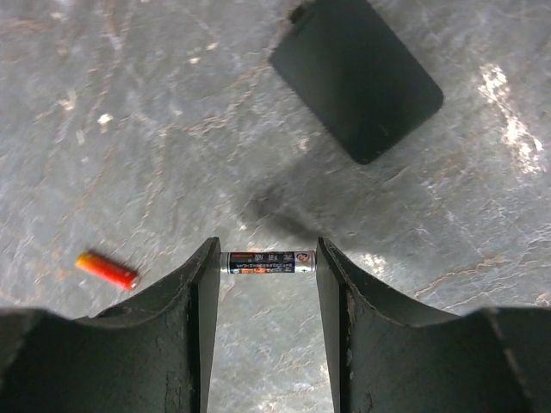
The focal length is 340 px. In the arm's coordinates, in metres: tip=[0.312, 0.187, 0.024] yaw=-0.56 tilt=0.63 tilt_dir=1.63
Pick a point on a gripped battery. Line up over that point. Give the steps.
Gripped battery: pixel (269, 262)
Where the gripper would land: (269, 247)
Offset right in the image ≈ 0.001 m
Offset up in the image ≈ -0.007 m
Image right, in the arm's axes = (cos(yaw), sin(yaw)) = (cos(-0.56), sin(-0.56)) = (0.847, -0.531)
Image up, in the arm's axes = (-sin(yaw), cos(yaw)) = (0.531, 0.847)
Move = offset right × image right + offset up × image up = 0.001 × (0.847, -0.531) + (-0.007) × (0.531, 0.847) = (-0.003, -0.006) m
Goal = tip + move = (0.312, 0.187) + (-0.003, -0.006) = (0.309, 0.181) m
Length of the move = √((-0.003)² + (-0.006)²) = 0.007 m
Already lined up (within 0.02 m)? 0.007 < 0.02, so yes
